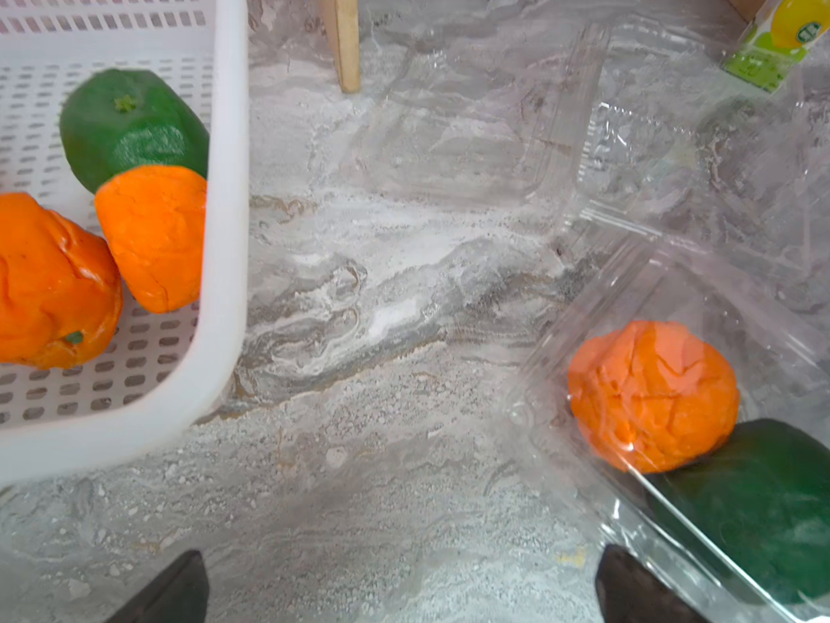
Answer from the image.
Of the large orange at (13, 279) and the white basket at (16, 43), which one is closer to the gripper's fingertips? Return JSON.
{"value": "large orange"}

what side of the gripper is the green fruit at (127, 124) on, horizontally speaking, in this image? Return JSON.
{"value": "left"}

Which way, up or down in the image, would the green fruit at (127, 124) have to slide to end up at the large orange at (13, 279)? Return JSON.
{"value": "down"}

